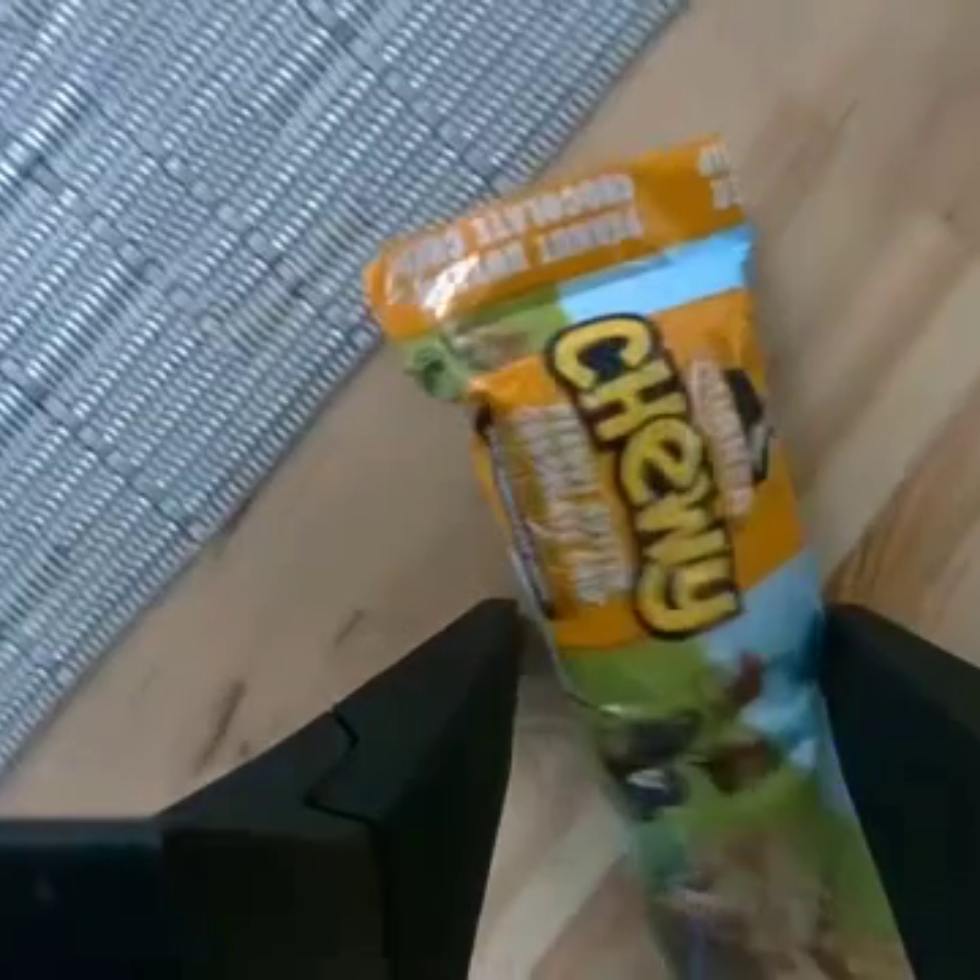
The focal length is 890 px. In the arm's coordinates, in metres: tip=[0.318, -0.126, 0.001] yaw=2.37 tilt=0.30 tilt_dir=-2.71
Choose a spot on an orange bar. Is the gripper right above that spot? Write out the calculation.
Orange bar: pixel (641, 532)
Going straight down, the gripper lands at: (686, 651)
Offset right in the image ~ -0.008 m
Offset up in the image ~ 0.017 m
Image right, in the arm's axes = (cos(yaw), sin(yaw)) = (cos(2.37), sin(2.37)) = (-0.717, 0.697)
Image up, in the arm's axes = (-sin(yaw), cos(yaw)) = (-0.697, -0.717)
Move = offset right * image right + offset up * image up = -0.008 * (-0.717, 0.697) + 0.017 * (-0.697, -0.717) = (-0.006, -0.018) m
Target = tip + move = (0.318, -0.126) + (-0.006, -0.018) = (0.312, -0.144) m
Length of the move = sqrt((-0.006)**2 + (-0.018)**2) = 0.019 m
Lined up (within 0.02 m)? 0.019 < 0.02, so yes
